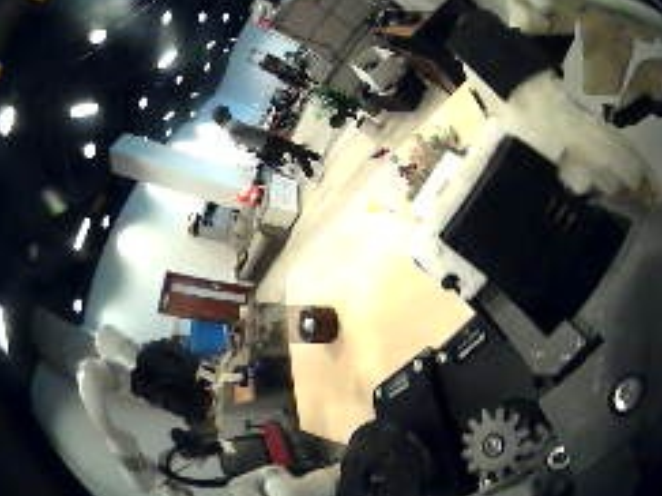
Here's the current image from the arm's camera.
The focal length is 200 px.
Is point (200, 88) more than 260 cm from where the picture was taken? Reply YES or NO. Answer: YES.
